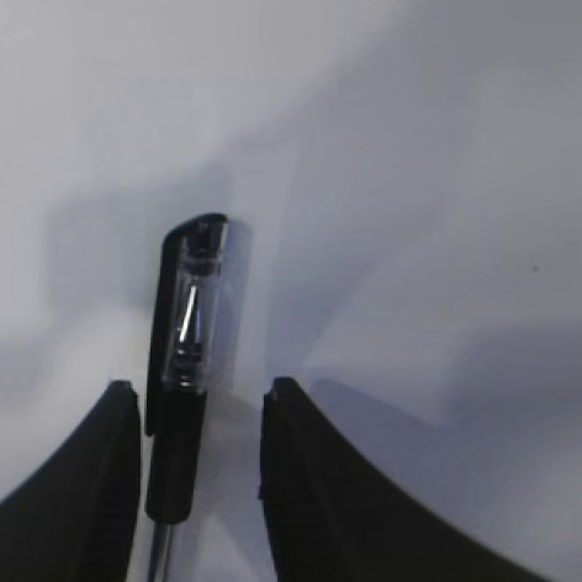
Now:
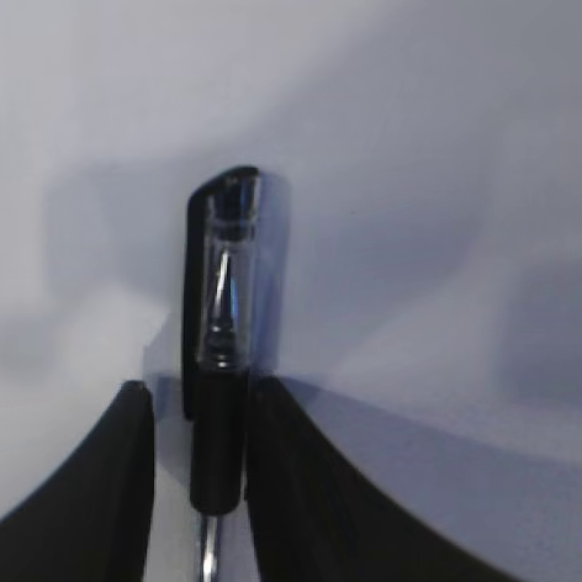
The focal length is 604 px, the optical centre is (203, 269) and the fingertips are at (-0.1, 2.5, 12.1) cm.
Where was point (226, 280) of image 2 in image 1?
[193, 309]
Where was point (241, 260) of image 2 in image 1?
[207, 293]
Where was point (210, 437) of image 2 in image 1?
[169, 451]
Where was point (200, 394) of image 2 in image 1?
[162, 411]
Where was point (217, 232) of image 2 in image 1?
[188, 268]
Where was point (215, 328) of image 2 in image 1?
[180, 351]
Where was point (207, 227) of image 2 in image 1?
[180, 263]
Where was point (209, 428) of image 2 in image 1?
[168, 443]
